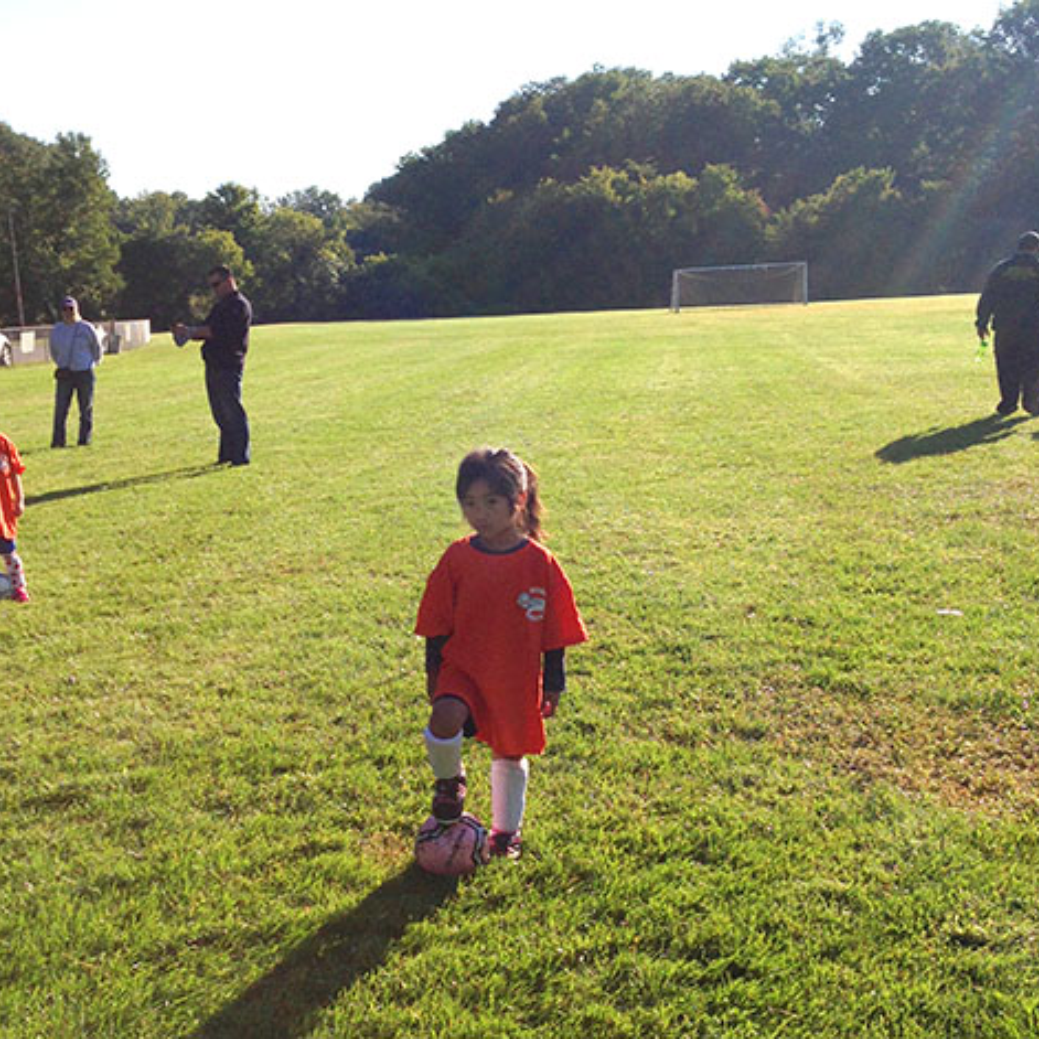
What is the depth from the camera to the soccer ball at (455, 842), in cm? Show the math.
Opposite edges: (414, 845), (487, 845)
Actual size across the view ≈ 23.8 cm
Apparent size = 487 - 414 = 73 px
Focal length ≈ 1040 px
Depth = focal length * actual size / apparent size = 1040 * 23.8 / 73 = 339.1 cm
